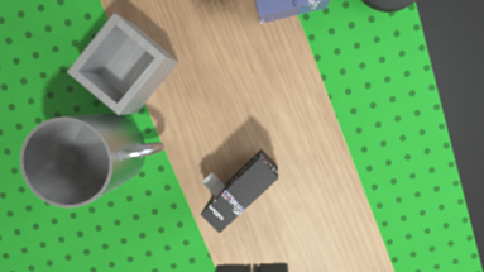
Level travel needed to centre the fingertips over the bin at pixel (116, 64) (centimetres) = 19
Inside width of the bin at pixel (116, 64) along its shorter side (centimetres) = 5
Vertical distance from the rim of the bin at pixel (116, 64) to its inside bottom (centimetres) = 5
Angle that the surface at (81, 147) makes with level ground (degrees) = 2
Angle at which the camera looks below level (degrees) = 83
